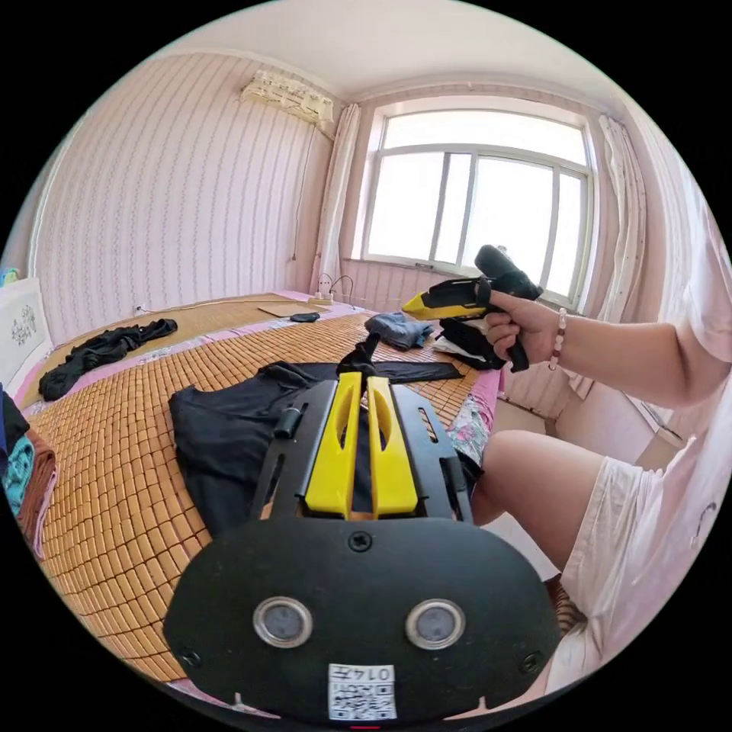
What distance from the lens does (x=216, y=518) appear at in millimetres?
255

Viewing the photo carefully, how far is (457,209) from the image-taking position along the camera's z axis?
1.63 m

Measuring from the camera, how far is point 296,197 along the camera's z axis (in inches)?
75.79

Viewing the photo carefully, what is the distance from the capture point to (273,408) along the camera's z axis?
51.8 cm

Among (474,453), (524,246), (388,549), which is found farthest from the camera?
(524,246)

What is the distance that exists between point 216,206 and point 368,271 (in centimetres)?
178.6

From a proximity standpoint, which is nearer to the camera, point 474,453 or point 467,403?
point 474,453

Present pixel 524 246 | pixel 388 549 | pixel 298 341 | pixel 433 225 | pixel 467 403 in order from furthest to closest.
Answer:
pixel 433 225 > pixel 524 246 > pixel 298 341 > pixel 467 403 > pixel 388 549

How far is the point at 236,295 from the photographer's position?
6.336ft

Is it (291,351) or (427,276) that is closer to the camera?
(291,351)

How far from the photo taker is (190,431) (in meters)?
0.39

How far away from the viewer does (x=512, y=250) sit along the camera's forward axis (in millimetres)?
1493

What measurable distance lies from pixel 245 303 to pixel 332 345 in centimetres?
115.8

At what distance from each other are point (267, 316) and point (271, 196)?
159.9 cm

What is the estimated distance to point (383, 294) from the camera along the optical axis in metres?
2.25

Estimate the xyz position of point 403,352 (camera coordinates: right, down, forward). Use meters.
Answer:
(0.166, -0.099, 1.041)

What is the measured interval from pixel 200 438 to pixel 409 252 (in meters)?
2.36

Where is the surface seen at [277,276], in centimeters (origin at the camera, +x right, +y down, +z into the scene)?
(-106.9, -112.3, 223.1)

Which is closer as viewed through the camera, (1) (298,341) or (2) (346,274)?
(1) (298,341)

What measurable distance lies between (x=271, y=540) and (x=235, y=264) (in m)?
2.48

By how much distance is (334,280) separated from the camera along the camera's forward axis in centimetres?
250.4

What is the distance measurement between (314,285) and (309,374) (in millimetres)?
2144

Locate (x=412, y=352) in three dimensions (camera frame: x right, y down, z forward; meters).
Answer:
(0.215, -0.101, 1.054)
